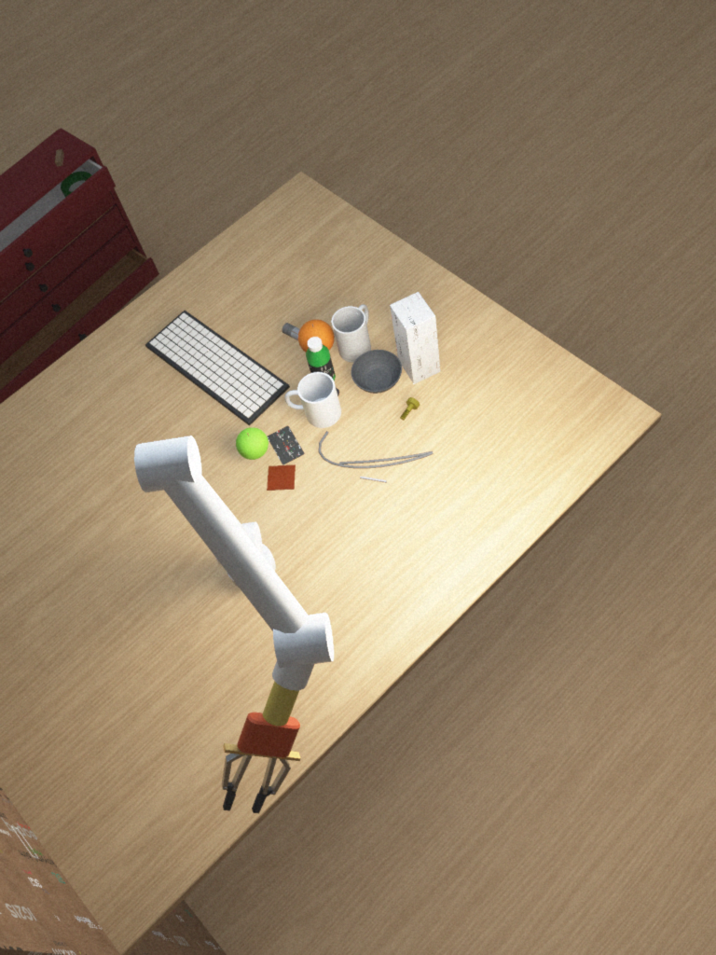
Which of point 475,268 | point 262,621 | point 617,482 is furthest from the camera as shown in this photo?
point 475,268

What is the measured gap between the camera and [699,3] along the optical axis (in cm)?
375.5

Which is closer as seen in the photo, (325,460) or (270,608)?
(270,608)

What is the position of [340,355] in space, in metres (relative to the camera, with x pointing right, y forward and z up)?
(-0.039, 2.112, 0.276)

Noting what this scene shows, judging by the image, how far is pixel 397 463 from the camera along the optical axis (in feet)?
6.417

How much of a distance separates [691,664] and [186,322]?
158.2 centimetres

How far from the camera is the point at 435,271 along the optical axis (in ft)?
7.225

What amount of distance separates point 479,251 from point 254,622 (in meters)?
1.911

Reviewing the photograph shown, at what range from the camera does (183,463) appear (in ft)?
4.363

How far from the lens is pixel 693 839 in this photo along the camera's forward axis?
227.5 cm

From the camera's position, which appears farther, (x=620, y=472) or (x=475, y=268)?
(x=475, y=268)

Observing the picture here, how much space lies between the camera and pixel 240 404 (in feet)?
6.787

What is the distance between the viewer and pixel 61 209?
2924mm

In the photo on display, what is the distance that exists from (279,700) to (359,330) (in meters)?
0.904

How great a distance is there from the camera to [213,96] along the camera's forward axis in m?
3.868

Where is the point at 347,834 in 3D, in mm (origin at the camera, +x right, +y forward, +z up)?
(-27, 2386, -915)

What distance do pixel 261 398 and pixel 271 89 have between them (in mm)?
2277

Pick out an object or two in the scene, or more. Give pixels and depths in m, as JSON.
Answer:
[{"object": "card", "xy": [285, 445], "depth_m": 2.020}, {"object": "tile", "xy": [281, 477], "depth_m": 1.979}]
